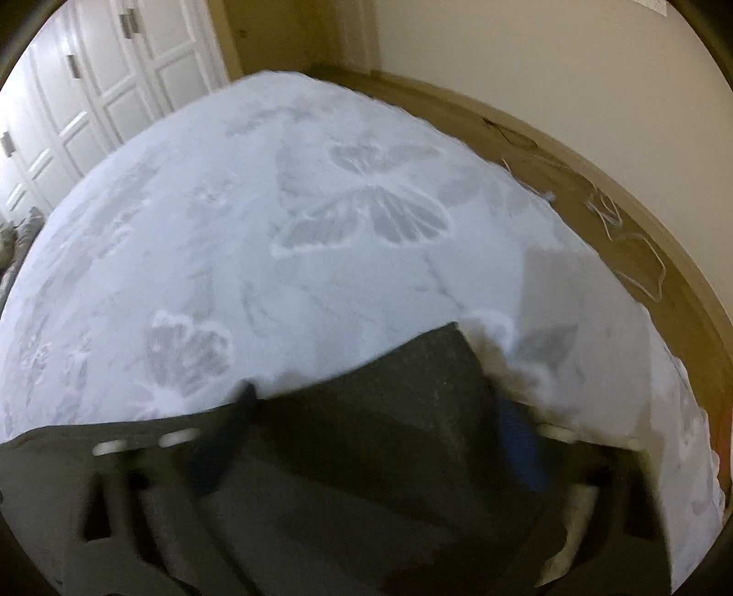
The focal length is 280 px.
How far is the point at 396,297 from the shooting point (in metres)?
0.14

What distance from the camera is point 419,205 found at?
6.93 inches

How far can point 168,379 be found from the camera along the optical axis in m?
0.12

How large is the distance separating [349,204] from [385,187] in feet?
0.10

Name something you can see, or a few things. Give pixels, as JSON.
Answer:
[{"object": "wooden floor", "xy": [631, 262]}]

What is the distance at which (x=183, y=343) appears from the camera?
0.14 m

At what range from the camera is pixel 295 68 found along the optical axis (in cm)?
266.8

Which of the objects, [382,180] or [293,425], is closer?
[293,425]

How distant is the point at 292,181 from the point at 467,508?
23.9 cm

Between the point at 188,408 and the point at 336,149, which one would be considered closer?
the point at 188,408

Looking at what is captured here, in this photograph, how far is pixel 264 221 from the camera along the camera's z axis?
18.6cm

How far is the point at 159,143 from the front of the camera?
0.45m

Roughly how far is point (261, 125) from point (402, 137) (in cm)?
21.4

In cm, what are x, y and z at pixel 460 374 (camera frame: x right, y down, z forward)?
(4.0, 3.2, 11.1)

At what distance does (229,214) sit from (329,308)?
130mm

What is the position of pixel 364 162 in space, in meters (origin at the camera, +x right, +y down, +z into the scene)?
(-0.001, -0.111, 0.215)

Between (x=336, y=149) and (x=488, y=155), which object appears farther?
(x=488, y=155)

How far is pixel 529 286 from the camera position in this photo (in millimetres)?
133
